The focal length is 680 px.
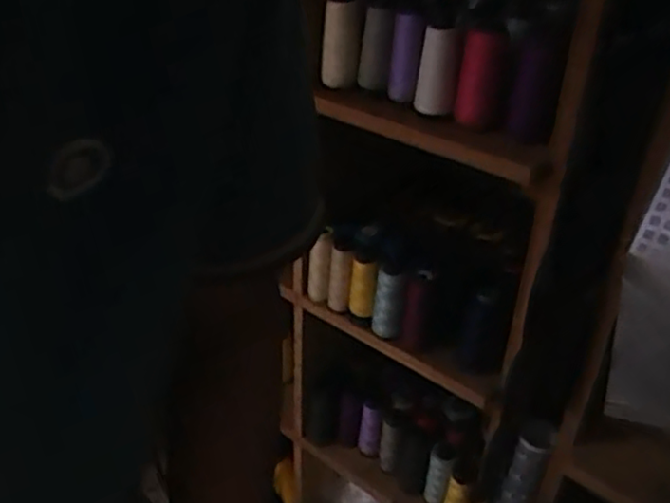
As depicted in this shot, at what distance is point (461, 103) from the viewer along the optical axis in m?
0.739

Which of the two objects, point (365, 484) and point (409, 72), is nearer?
point (409, 72)

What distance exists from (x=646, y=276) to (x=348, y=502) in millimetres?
863

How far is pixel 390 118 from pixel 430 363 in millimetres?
335

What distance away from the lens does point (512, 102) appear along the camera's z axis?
0.717 meters

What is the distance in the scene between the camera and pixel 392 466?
3.582 feet

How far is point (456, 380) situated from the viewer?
2.885 ft

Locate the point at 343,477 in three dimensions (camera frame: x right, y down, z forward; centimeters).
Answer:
(1.4, 38.1, 114.3)

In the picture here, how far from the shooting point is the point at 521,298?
31.26 inches

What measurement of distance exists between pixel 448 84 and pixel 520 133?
95 mm

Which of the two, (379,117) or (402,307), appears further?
(402,307)

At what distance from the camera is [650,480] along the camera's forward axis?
0.737m

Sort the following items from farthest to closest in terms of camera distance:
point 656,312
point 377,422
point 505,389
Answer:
1. point 377,422
2. point 505,389
3. point 656,312

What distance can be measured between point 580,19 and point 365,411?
0.705 meters

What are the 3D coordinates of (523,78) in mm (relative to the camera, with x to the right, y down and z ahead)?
(194, -178, 698)

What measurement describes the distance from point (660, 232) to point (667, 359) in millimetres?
105

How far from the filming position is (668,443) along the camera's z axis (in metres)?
0.727

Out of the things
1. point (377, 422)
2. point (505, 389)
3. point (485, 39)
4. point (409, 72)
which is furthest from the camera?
point (377, 422)

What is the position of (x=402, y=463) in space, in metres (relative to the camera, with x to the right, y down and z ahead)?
(0.106, 0.333, 1.066)

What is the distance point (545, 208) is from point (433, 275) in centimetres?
23.7

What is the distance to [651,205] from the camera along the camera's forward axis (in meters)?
0.578

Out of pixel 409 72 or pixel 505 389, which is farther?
pixel 505 389

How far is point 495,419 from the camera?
0.886 metres
